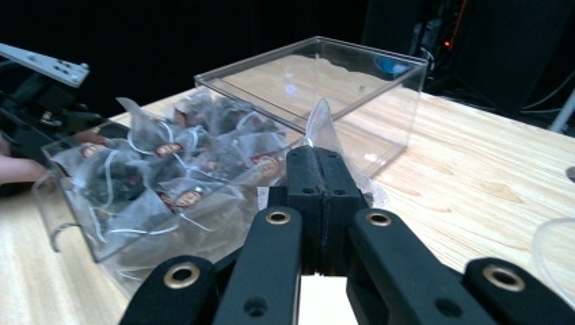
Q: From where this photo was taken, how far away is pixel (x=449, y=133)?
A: approx. 40.1 cm
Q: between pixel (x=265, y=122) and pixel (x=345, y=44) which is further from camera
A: pixel (x=345, y=44)
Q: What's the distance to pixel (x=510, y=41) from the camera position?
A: approx. 139.2 cm
